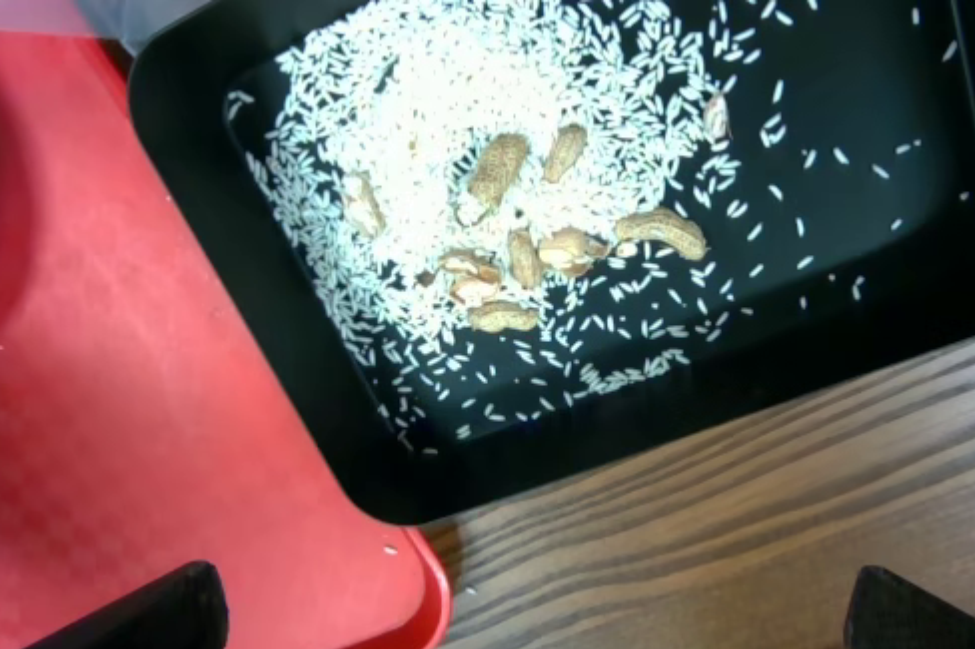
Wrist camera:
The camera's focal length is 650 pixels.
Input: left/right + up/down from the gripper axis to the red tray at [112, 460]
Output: left 19.4 centimetres, down 9.3 centimetres
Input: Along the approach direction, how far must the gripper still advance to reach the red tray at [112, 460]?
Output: 17.4 centimetres
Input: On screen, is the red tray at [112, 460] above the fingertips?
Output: yes
